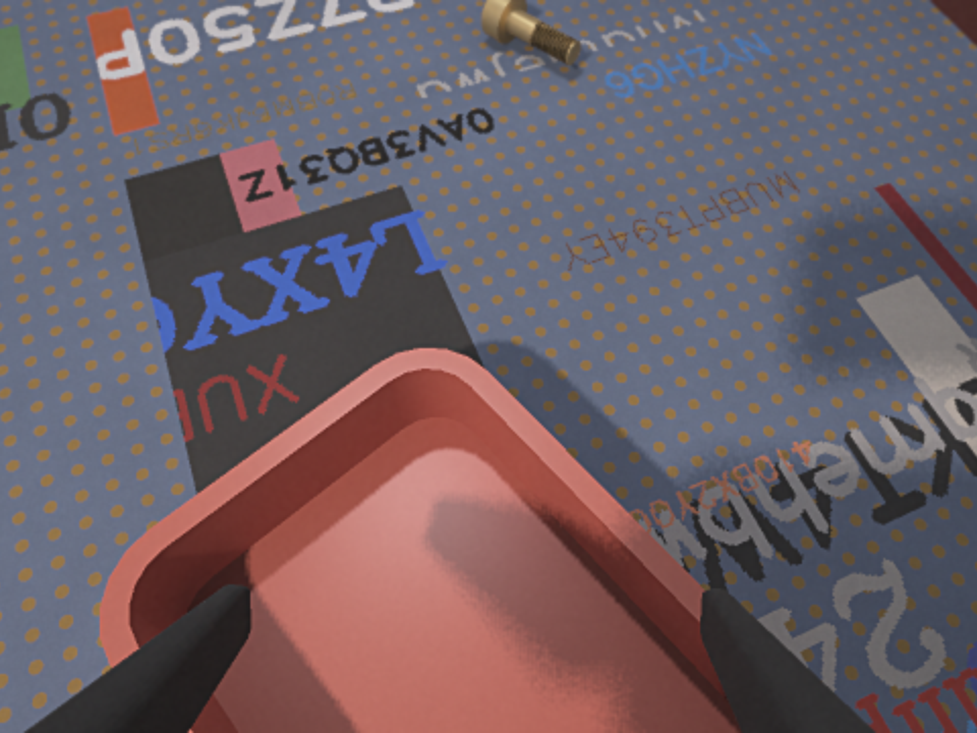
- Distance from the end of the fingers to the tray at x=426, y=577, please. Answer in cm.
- 6.4cm
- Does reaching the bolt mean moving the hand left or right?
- Right
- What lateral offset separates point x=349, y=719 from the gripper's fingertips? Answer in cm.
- Left by 3.4cm
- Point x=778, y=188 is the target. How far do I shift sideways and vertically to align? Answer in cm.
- Right by 10.3cm, up by 8.8cm
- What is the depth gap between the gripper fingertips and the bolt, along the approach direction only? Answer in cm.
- 17.7cm
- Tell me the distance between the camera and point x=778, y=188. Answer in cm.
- 26.7cm
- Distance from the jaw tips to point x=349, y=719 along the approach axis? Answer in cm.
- 3.8cm
